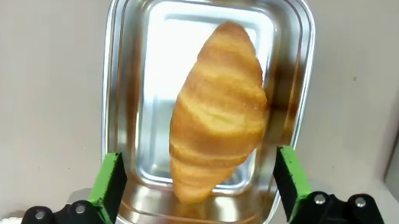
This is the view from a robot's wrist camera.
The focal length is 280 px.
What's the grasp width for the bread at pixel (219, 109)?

6.5 cm

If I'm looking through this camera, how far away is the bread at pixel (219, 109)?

17.6 cm

